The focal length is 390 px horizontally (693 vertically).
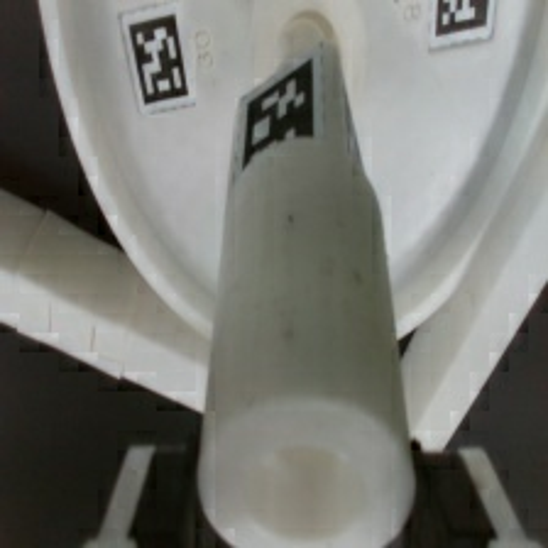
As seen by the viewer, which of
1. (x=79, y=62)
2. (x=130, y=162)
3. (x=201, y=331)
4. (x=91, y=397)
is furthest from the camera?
(x=91, y=397)

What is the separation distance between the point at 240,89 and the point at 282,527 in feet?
0.368

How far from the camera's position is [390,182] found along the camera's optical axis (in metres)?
0.184

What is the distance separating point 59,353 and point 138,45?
13.1 cm

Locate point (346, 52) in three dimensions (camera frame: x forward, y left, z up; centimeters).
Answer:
(16.2, -2.9, 5.1)

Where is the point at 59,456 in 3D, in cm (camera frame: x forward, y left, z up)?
(26.9, 15.1, -7.3)

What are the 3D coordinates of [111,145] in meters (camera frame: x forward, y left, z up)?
(0.174, 0.075, 0.031)

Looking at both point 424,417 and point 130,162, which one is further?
point 424,417

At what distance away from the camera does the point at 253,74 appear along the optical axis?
166 millimetres

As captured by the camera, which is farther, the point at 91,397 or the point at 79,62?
the point at 91,397

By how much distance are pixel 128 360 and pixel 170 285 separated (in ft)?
0.099

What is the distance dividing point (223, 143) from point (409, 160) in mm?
86

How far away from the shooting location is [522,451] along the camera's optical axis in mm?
261

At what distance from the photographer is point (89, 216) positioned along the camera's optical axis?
200 millimetres

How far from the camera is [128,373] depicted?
19.8cm

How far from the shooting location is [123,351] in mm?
194

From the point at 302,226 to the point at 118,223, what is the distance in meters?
0.124

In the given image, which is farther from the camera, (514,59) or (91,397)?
(91,397)

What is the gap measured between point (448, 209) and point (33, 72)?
0.195 metres

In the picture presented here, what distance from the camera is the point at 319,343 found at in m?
0.072

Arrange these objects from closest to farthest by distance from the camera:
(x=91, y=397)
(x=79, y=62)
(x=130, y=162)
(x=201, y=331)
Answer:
(x=79, y=62) → (x=130, y=162) → (x=201, y=331) → (x=91, y=397)

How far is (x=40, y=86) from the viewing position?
17.6 cm

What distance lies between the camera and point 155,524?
0.249 ft
